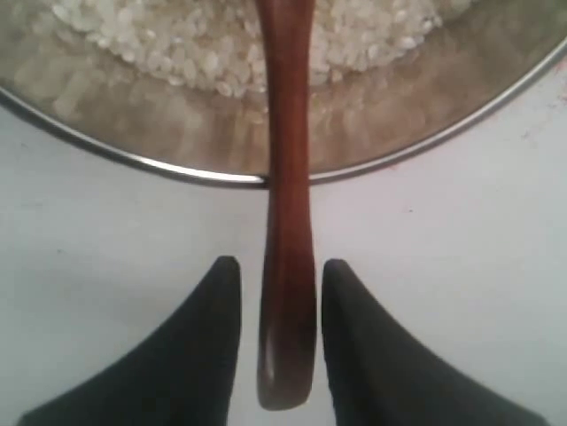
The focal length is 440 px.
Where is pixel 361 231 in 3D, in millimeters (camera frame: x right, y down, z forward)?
(40, 19, 221)

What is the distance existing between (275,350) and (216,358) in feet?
0.11

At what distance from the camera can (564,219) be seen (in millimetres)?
245

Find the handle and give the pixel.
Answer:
[288, 177]

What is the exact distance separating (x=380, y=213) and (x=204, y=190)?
0.09 m

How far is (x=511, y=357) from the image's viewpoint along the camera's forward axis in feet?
1.07

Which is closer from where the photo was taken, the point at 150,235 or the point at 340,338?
the point at 340,338

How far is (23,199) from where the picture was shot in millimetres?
173

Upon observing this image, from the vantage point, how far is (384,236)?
226 millimetres

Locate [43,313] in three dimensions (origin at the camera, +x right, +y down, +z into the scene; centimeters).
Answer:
(-11.4, 5.7, 21.1)

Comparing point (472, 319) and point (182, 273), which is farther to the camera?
point (472, 319)

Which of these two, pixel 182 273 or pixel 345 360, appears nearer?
pixel 345 360

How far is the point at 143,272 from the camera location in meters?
0.21

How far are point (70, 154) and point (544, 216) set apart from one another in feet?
0.78

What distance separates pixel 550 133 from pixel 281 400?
17.7cm

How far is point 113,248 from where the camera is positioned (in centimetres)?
19.7

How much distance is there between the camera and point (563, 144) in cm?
21.2

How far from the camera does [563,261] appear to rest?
0.27m
